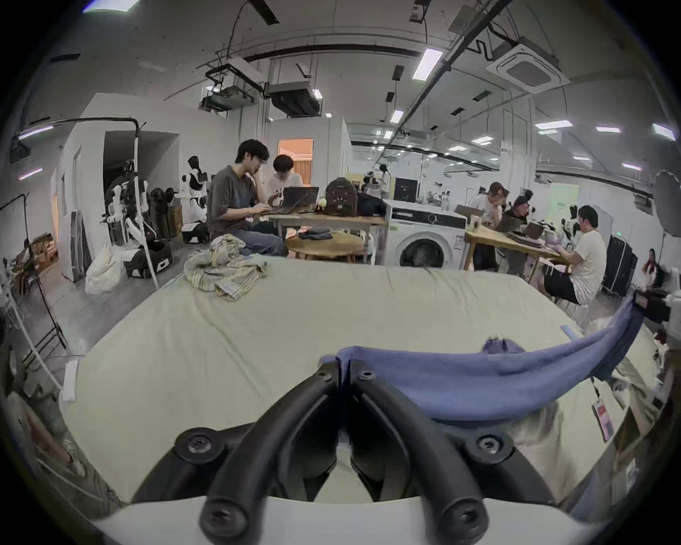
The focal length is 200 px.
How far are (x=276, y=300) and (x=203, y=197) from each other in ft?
11.140

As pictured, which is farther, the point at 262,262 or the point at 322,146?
the point at 322,146

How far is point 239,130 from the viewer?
439.5cm

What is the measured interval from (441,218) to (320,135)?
5492mm

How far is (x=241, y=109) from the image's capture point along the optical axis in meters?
4.098

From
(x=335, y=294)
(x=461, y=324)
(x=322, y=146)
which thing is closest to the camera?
(x=461, y=324)

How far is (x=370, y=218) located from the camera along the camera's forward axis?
141.4 cm

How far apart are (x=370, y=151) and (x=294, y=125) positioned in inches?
128.13

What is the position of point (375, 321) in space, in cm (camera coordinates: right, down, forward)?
(10.5, 14.8, 59.9)

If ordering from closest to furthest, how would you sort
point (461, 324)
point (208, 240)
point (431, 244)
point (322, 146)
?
point (461, 324), point (431, 244), point (208, 240), point (322, 146)

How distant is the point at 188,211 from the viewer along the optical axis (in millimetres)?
3396

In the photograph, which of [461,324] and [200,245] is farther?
[200,245]

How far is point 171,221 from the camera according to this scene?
3225mm

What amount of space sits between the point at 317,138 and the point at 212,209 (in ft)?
17.426

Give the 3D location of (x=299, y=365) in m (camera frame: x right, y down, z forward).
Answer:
(-0.096, 0.213, 0.428)

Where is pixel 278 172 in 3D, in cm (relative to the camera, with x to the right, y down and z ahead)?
(-63.1, -102.0, 183.8)

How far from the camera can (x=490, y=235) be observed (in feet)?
4.356

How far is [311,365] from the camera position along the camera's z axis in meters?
0.432

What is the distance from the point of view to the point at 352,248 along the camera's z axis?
1711mm

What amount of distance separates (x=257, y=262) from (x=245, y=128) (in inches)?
233.37

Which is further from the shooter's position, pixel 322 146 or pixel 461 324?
pixel 322 146

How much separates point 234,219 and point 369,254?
1133 millimetres

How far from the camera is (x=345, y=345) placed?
0.500 metres
